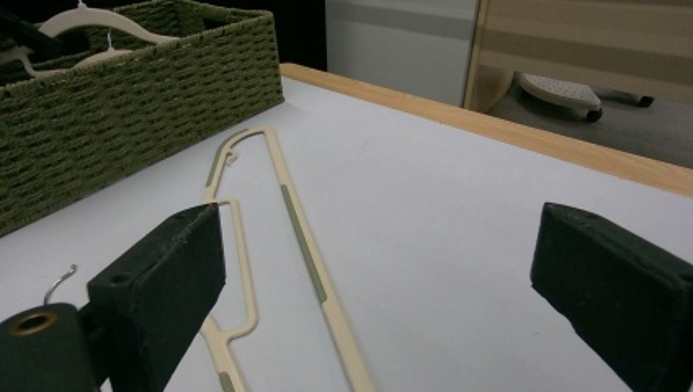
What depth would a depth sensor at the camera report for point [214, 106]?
44.0 cm

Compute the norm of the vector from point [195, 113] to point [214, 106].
2.7 cm

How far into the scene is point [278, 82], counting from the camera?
49.9 cm

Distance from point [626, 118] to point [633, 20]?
72.9 cm

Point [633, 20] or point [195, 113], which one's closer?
Point [195, 113]

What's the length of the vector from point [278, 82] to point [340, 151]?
16.5 cm

